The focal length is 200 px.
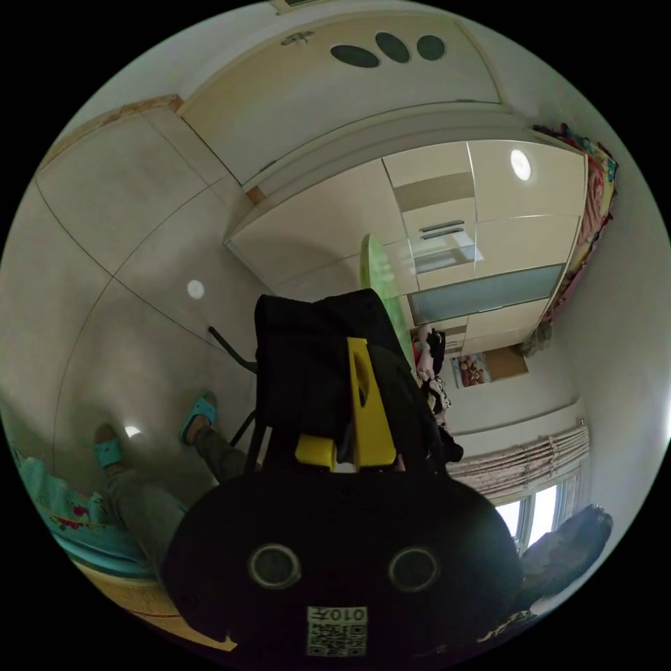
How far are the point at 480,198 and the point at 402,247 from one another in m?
0.676

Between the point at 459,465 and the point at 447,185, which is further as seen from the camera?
the point at 459,465

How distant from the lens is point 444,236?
116.8cm

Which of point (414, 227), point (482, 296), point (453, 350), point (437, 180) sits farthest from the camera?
point (453, 350)

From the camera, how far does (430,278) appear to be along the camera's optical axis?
5.085ft

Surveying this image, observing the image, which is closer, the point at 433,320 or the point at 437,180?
the point at 437,180

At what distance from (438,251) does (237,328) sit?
158.2 centimetres

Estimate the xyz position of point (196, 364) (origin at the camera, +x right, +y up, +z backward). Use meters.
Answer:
(-0.768, -0.113, -0.895)

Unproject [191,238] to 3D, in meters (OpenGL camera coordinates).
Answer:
(-0.904, 0.644, -0.901)

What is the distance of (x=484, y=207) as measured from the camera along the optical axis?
896 millimetres

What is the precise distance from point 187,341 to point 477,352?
3624 millimetres

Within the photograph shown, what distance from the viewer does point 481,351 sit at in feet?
8.963

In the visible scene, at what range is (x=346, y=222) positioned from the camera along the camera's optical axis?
1.149 meters

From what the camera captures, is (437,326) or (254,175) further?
(437,326)

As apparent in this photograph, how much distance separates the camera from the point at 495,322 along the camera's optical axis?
6.668 ft

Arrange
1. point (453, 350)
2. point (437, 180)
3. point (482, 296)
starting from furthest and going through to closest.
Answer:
point (453, 350)
point (482, 296)
point (437, 180)

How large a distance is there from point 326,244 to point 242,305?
0.754 metres

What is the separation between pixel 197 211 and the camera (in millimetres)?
927

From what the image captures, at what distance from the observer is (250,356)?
1.315 metres

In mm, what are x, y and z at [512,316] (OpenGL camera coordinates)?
(2211, 344, -1881)

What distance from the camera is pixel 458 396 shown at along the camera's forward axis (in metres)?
2.891

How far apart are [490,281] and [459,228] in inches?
29.14

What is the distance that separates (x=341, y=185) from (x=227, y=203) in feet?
3.171
